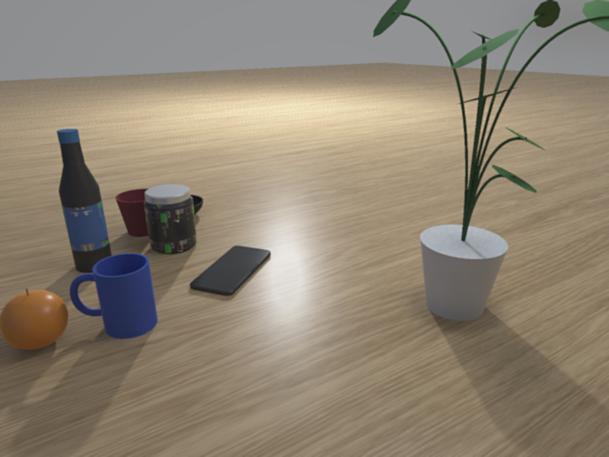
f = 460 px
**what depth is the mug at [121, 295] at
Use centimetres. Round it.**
about 58 centimeters

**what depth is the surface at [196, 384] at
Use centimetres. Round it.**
about 52 centimeters

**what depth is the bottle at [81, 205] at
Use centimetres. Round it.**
about 73 centimeters

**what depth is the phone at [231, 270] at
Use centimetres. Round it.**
about 76 centimeters

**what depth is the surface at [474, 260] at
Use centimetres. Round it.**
about 58 centimeters

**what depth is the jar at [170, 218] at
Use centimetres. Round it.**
about 81 centimeters

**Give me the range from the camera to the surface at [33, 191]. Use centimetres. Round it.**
about 118 centimeters

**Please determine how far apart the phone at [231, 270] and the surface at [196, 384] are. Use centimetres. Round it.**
about 26 centimeters

